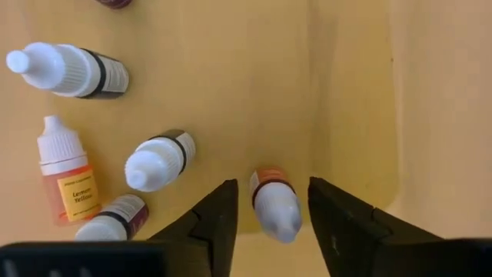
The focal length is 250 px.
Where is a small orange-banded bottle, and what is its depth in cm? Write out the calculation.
Position in the image: (69, 181)
Endpoints: (52, 115), (79, 220)
Apparent size = √((79 − 52)² + (220 − 115)²) = 108 px
Real size ≈ 4.9 cm
Distance = focal length × real size / apparent size = 250 × 4.9 / 108 = 11.3 cm
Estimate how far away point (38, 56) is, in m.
0.08
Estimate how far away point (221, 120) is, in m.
0.12
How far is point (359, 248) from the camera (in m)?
0.07
